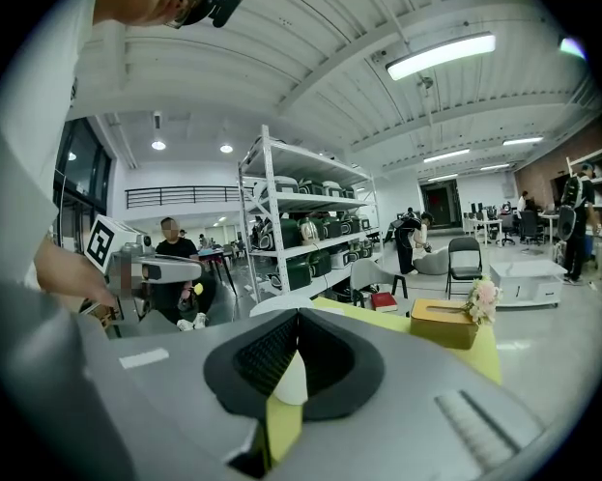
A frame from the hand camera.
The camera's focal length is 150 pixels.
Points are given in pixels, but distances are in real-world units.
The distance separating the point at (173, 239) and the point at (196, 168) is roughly 5.97 metres.
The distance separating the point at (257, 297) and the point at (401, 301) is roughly 1.37 metres.
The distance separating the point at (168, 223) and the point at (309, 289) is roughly 1.72 metres.
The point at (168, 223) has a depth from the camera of 1.34 metres.
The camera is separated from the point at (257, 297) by 1.44 metres.
